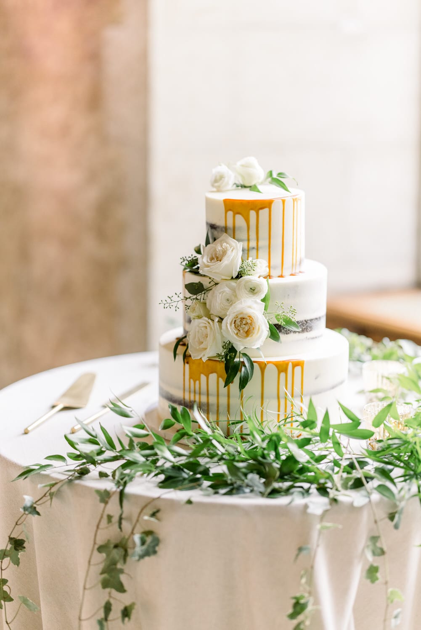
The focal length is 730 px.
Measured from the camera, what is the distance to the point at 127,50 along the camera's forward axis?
2822 mm

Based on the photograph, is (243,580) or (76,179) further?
(76,179)

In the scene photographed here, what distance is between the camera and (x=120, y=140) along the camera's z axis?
290 cm

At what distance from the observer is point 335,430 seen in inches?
47.1

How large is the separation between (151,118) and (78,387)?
1.58 metres

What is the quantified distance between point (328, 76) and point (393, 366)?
1.81 m

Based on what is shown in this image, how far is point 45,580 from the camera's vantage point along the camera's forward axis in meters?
1.21

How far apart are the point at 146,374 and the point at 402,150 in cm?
200

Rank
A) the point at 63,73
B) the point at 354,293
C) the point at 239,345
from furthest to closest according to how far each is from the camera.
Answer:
the point at 354,293, the point at 63,73, the point at 239,345

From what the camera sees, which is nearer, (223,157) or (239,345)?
(239,345)

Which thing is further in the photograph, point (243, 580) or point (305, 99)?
point (305, 99)

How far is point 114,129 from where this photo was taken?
2.88m

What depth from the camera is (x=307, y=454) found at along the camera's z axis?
114 cm

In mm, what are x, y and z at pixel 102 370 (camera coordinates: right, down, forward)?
(-276, 142, 1862)

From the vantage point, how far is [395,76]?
322 cm

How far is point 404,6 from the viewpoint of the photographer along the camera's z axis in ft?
10.4

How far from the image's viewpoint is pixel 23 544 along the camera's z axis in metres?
1.21

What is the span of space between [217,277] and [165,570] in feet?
1.72

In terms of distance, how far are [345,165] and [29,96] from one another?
1372 millimetres

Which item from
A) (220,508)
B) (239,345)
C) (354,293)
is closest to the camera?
(220,508)

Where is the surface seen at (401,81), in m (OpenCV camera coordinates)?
(0.85, -1.04, 3.24)

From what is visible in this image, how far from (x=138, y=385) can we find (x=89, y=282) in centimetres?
138

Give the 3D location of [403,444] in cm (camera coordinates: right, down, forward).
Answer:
(31, 21, 117)
